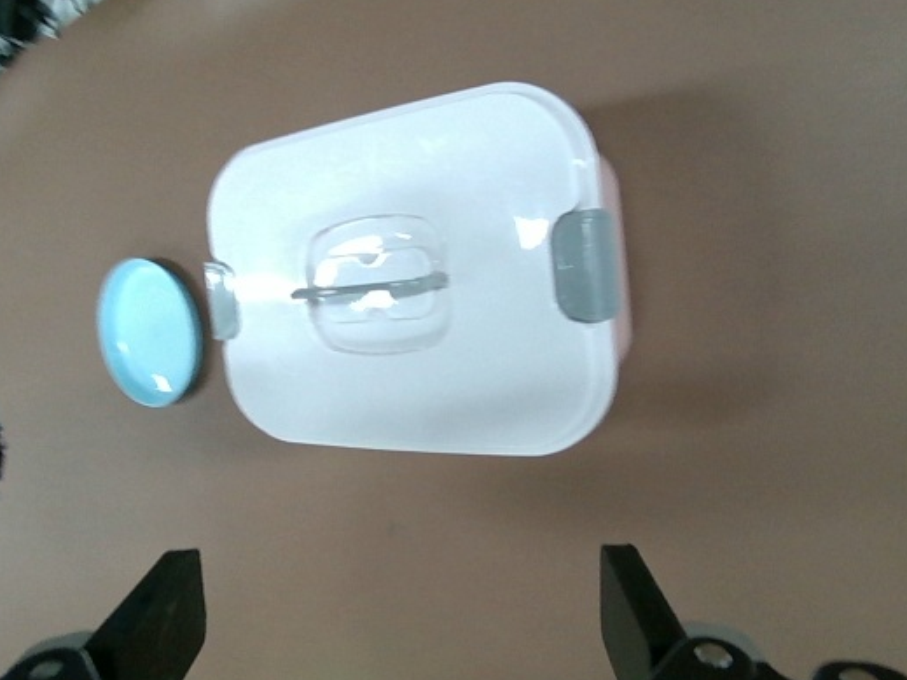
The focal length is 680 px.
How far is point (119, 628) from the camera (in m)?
0.12
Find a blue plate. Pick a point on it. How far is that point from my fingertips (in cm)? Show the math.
Where the fingertips would meet: pixel (401, 560), depth ≈ 16.4 cm
Blue plate: pixel (149, 327), depth ≈ 83.2 cm
Ahead = object depth − fingertip depth = 83.2 − 16.4 = 66.8 cm
Right of the fingertips ≈ -35.5 cm
Down from the fingertips ≈ -4.3 cm
Distance = √(ahead² + right² + down²) = √(66.8² + (-35.5)² + (-4.3)²) = 75.8 cm
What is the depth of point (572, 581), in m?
0.60
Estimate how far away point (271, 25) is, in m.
0.70
